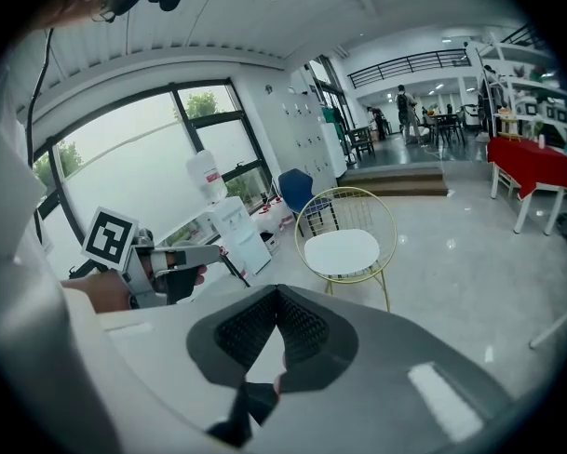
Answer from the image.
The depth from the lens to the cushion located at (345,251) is 0.72 m.
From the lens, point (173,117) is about 1.16 m away.
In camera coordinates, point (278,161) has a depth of 1.97 m.
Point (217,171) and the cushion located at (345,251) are 1.22 m apart.
